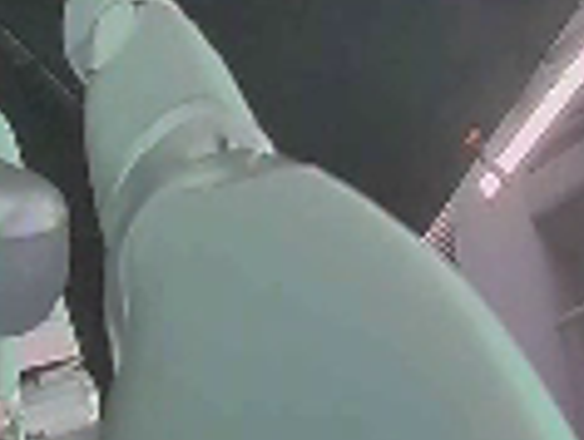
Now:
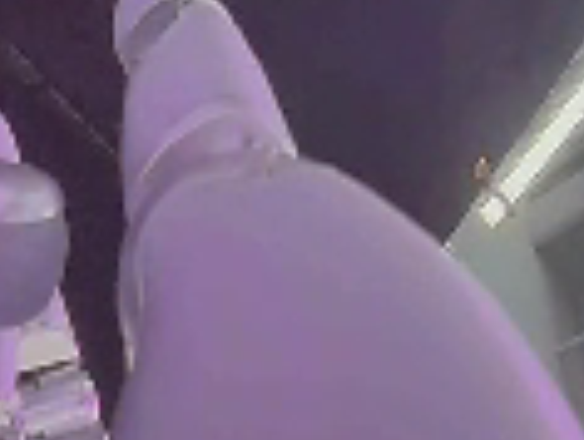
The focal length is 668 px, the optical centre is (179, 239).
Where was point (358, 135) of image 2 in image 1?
[357, 112]
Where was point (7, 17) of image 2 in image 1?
out of view
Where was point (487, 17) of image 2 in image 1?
out of view
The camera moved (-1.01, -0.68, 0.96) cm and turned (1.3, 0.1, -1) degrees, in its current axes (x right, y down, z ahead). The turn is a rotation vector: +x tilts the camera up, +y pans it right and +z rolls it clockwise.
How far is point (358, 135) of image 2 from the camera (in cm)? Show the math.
Match in image 1: (357, 112)
Lens distortion: too large to triangulate
Depth by eye: about 112.4 cm
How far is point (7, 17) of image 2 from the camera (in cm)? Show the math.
Match in image 1: out of view, so can't triangulate
Depth by eye: about 94.0 cm
